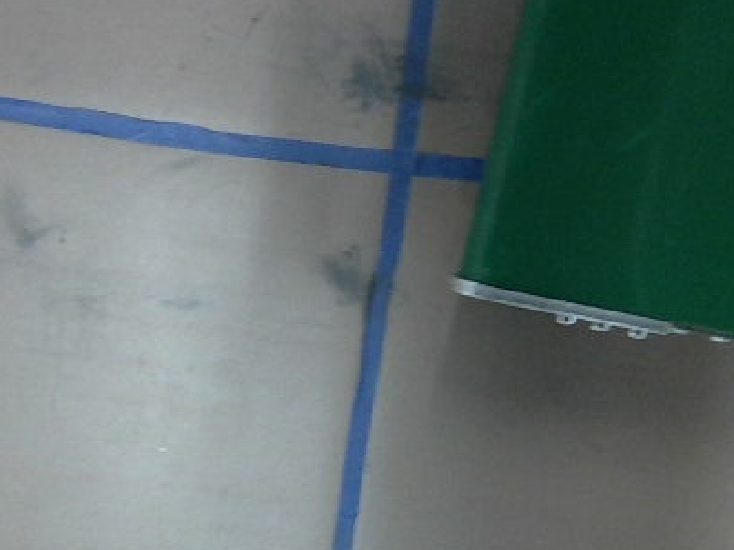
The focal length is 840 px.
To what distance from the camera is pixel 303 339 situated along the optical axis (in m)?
0.39

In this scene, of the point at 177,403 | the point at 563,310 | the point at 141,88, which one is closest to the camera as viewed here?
the point at 563,310

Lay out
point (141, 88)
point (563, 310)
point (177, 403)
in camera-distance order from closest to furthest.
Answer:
point (563, 310) < point (141, 88) < point (177, 403)

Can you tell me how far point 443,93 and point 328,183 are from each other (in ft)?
0.21

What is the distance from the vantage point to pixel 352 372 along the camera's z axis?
399mm

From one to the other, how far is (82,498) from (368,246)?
0.613 ft

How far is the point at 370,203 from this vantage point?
385 millimetres

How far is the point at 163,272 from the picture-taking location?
1.258 ft

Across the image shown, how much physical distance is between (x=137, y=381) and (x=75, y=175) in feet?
0.33

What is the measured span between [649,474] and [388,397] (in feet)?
0.44

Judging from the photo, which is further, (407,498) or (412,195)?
(407,498)

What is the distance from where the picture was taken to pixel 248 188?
0.38 meters

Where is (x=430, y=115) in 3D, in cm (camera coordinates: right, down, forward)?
(2.8, -7.0, 38.1)

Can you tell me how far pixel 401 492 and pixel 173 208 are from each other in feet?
0.58

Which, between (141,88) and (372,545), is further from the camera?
(372,545)

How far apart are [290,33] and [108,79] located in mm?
82

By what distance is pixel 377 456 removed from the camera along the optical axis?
0.41 metres

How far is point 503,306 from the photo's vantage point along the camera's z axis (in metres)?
0.40

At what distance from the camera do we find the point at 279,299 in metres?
0.39

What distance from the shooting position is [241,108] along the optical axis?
37.4cm

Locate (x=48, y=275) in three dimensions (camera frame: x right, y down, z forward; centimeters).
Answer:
(-14.7, 0.0, 37.9)

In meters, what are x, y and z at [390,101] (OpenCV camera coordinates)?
(0.010, -0.076, 0.378)

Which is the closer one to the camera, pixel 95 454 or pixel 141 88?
pixel 141 88
